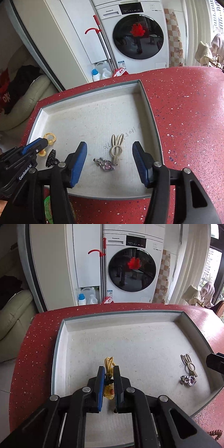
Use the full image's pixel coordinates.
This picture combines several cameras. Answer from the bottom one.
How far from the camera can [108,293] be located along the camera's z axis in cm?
105.5

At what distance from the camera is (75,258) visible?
2.462 ft

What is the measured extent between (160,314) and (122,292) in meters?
0.945

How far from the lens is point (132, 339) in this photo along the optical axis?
0.659 feet

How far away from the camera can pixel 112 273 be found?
2.967ft

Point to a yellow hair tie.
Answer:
(109,367)

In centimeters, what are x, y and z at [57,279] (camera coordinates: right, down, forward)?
(-38.6, -41.2, 61.0)

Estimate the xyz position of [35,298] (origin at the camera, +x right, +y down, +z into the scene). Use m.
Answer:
(-0.632, -0.323, 0.676)

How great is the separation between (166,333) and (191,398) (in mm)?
149

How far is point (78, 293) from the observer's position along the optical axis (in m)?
0.991

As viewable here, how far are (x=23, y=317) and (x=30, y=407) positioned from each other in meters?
0.712

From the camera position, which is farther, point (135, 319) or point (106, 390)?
point (135, 319)

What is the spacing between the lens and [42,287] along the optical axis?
62.1 centimetres

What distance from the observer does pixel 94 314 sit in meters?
0.200

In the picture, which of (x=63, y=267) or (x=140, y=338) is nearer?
(x=140, y=338)

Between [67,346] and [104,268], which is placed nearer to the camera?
[67,346]

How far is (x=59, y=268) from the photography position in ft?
1.810

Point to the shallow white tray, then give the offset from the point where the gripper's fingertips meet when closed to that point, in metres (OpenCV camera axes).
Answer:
(118,314), offset (0.017, -0.084, 0.079)

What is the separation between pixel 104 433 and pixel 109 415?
0.027m
